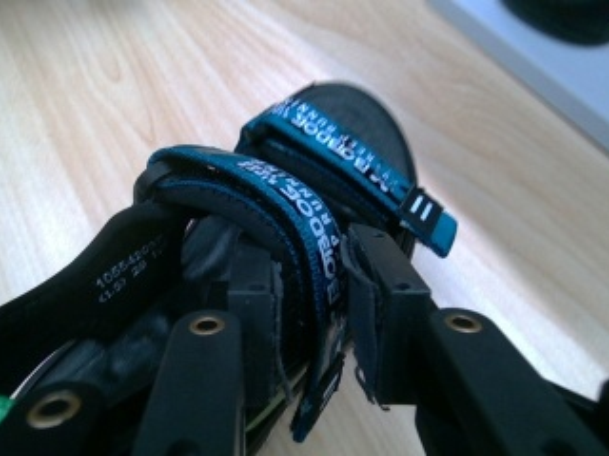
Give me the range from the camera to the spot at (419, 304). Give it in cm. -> The spot at (419, 304) sits about 7.5 cm away.
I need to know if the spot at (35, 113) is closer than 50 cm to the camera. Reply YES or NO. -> YES
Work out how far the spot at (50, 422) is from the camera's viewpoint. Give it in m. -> Its depth is about 0.051 m.
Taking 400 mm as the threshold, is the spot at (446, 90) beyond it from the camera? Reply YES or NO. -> NO
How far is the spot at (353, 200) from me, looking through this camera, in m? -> Estimated at 0.127 m.
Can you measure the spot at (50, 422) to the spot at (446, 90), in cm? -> 22.3 cm or so.
